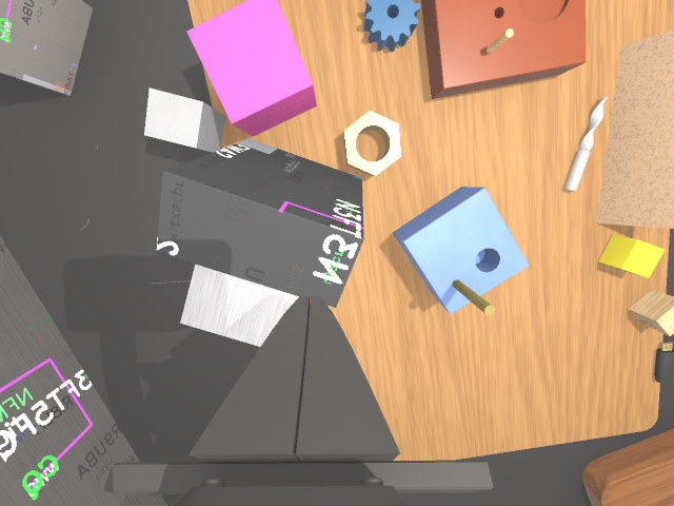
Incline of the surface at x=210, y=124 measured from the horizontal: 90 degrees
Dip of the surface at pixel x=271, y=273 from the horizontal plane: 15 degrees
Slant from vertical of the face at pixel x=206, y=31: 90 degrees
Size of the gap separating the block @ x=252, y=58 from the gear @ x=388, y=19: 5.2 cm
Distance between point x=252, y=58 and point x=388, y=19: 9.8 cm
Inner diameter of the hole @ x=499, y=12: 0.6 cm
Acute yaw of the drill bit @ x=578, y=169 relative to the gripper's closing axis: 77 degrees
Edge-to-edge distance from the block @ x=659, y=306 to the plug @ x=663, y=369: 2.7 cm
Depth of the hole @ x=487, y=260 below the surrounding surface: 2.3 cm
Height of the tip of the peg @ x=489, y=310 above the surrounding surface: 4.9 cm
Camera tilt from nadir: 12 degrees
